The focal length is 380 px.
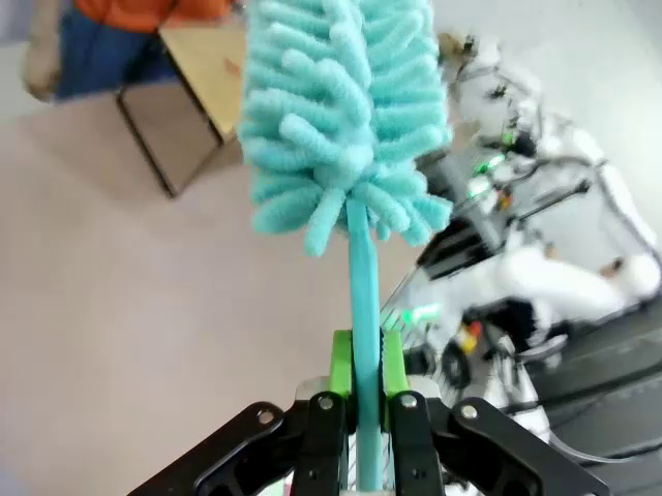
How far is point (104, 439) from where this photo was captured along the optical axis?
34.2 centimetres

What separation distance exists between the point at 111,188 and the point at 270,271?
11.23 inches

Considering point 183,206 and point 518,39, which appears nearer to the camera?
point 183,206

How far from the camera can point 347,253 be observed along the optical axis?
0.765 meters

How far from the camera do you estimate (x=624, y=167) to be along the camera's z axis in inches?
104.92

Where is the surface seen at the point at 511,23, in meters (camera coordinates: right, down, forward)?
(1.640, -2.095, 2.684)

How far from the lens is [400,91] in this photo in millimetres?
123

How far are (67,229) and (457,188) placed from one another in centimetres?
198.0

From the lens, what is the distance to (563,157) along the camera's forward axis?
89.9 cm

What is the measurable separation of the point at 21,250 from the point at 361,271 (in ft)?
1.438

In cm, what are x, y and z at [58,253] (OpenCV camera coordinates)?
(-33.7, 0.0, 37.9)

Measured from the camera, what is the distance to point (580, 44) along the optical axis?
2.421 meters

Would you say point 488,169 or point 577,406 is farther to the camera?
point 577,406

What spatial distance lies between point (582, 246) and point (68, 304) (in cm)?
387.1

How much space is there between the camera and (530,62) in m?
2.780

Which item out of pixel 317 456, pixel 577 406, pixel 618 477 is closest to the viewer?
pixel 317 456

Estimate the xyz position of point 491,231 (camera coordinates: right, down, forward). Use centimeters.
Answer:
(94.5, -12.6, 207.2)

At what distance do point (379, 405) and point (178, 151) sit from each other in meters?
0.559

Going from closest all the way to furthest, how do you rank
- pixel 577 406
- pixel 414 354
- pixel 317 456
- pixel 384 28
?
pixel 317 456 → pixel 384 28 → pixel 414 354 → pixel 577 406

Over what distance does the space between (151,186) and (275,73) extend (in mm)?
470

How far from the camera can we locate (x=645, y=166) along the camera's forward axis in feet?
8.278

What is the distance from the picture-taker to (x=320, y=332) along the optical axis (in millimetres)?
639
